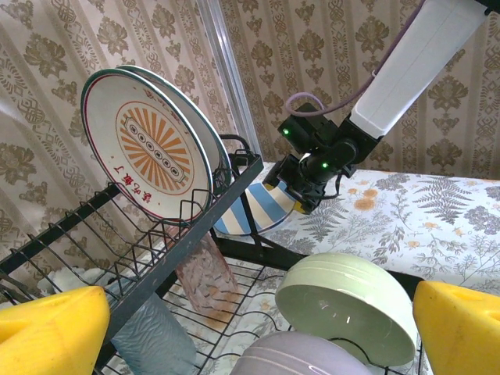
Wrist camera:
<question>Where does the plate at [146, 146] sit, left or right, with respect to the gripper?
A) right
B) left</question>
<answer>B</answer>
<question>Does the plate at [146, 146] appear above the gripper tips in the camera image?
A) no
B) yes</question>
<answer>B</answer>
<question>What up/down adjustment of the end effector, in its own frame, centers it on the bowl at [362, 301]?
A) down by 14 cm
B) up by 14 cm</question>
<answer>A</answer>
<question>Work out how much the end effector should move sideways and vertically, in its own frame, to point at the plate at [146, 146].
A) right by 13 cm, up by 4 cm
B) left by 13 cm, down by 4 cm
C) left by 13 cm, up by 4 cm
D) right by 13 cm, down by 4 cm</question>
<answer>B</answer>
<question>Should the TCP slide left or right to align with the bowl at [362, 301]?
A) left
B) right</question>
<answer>B</answer>
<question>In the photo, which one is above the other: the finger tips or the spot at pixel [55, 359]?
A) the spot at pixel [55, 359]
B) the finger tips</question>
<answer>B</answer>
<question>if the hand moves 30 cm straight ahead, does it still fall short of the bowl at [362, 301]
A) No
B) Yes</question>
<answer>A</answer>
